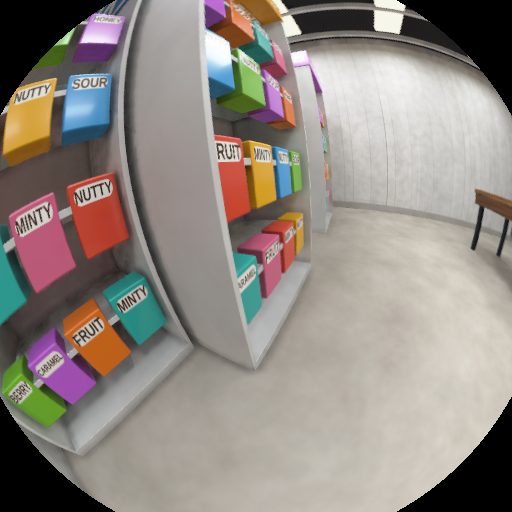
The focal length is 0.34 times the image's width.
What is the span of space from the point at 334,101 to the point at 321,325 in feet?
11.284

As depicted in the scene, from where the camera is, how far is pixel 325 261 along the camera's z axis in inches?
49.39

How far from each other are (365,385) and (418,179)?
333.6cm

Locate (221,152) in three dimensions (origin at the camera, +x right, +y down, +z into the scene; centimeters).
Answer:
(-8.0, -23.9, 35.3)

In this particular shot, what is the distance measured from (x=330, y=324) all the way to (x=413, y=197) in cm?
307.8

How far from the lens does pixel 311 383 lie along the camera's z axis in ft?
1.618

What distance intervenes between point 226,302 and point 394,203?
10.920 feet

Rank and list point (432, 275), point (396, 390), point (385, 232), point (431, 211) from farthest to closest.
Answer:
point (431, 211) → point (385, 232) → point (432, 275) → point (396, 390)

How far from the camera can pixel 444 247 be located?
44.52 inches

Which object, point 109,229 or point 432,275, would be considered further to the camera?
point 432,275

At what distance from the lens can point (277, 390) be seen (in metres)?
0.491

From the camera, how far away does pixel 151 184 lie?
1.265 feet

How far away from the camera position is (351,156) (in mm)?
2386

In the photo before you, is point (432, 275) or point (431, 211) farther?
point (431, 211)

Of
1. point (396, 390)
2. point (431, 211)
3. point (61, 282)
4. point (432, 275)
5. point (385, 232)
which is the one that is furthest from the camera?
point (431, 211)

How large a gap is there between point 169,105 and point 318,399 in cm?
92.6

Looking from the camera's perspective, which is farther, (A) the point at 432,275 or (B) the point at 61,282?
(A) the point at 432,275

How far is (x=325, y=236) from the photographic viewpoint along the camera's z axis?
1696mm

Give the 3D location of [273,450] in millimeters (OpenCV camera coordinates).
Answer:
(52, 576, 287)

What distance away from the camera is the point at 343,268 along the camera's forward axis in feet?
3.725

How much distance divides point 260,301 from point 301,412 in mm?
436

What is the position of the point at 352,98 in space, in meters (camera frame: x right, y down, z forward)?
(1.656, -2.702, 1.819)

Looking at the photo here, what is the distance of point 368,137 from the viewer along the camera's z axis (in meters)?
2.065
